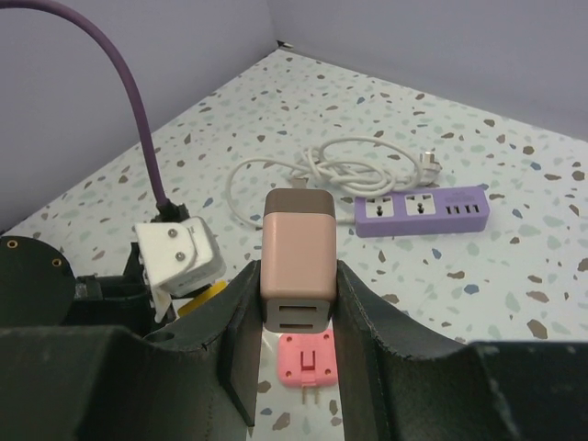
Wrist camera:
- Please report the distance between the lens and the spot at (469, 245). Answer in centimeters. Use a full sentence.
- In camera coordinates, the spot at (469, 245) has a depth of 43 cm.
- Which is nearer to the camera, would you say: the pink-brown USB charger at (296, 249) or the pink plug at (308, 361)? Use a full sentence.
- Between the pink-brown USB charger at (296, 249) and the pink plug at (308, 361), the lens is nearest to the pink-brown USB charger.
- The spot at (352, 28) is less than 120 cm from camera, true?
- Yes.
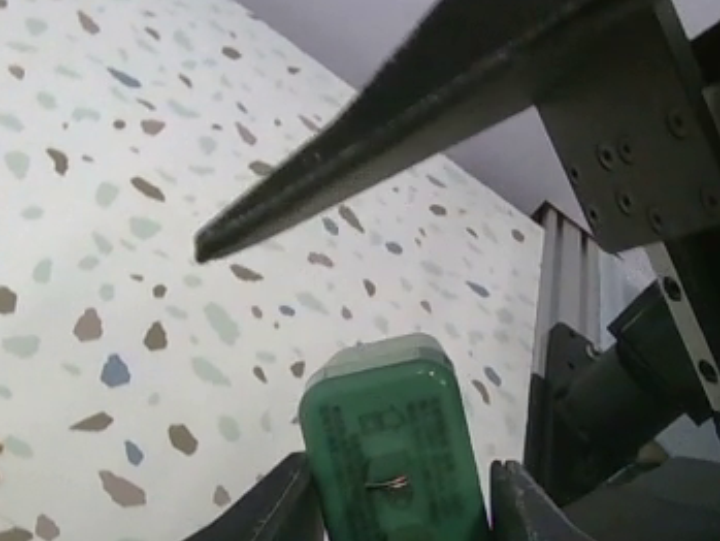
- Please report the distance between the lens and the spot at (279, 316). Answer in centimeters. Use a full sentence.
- In camera coordinates, the spot at (279, 316) has a depth of 45 cm.
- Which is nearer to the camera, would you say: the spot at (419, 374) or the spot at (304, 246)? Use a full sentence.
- Between the spot at (419, 374) and the spot at (304, 246), the lens is nearest to the spot at (419, 374).
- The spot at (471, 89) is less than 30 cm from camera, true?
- Yes.
